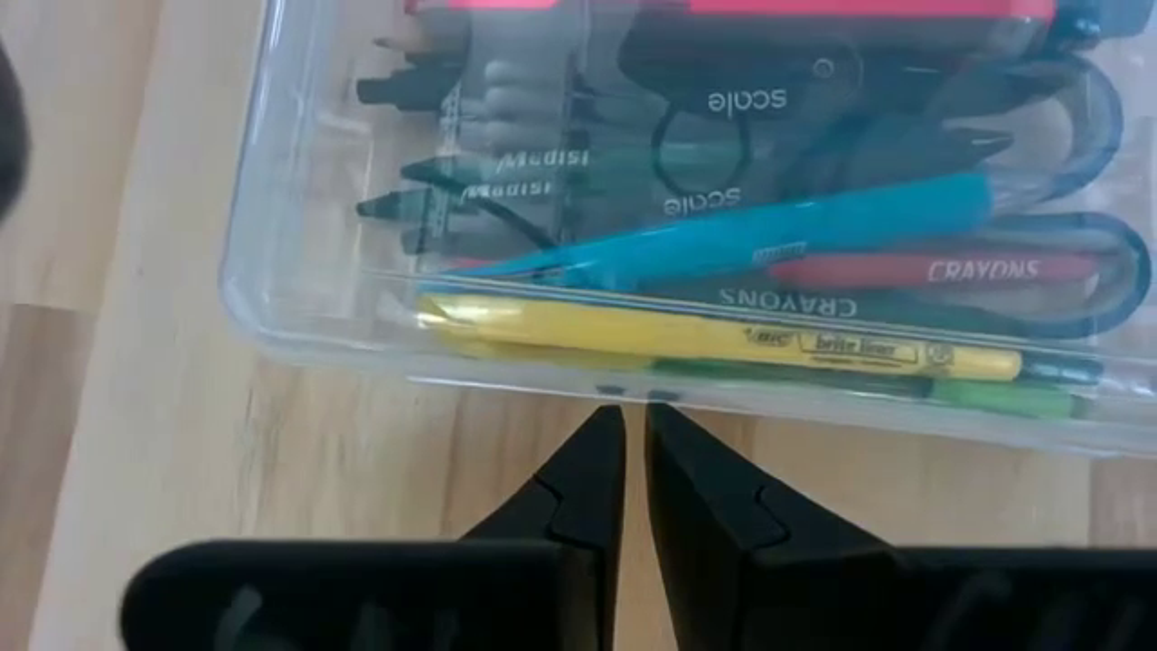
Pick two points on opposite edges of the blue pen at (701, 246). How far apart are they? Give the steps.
Real span ≈ 10.7 cm
Edges: (539, 274), (994, 198)
Span in the image = √((994 - 539)² + (274 - 198)²) = 461 px
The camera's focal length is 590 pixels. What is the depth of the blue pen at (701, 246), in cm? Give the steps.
Distance from the camera = focal length × real span / span in the image = 590 × 10.7 / 461 = 13.7 cm
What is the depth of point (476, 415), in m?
0.151
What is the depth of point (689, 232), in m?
0.137
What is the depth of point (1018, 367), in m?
0.138
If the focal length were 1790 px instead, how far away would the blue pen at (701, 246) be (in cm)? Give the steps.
Distance from the camera = focal length × real span / span in the image = 1790 × 10.7 / 461 = 41.5 cm
